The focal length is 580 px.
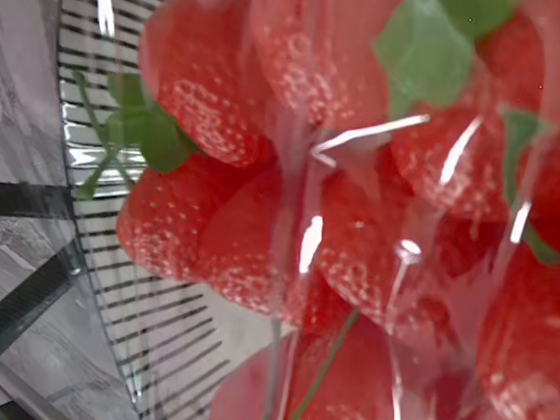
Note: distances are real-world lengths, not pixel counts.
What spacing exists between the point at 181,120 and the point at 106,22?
5.2cm

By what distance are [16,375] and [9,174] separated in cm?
16.3

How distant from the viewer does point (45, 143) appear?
32.7cm

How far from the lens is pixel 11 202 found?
226mm

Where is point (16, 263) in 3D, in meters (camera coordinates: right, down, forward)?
(-0.143, 0.030, 0.410)

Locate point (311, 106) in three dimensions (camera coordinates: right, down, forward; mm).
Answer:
(6, -17, 104)

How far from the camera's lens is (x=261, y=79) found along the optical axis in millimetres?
125

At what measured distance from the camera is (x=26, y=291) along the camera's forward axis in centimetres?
22.2

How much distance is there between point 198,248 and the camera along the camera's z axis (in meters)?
0.15

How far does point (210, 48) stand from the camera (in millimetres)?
132

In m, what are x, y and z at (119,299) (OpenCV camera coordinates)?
(-0.050, 0.029, 0.228)

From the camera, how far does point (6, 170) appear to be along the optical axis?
1.244ft

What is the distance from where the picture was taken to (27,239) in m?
0.38

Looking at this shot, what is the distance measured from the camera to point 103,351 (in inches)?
13.43
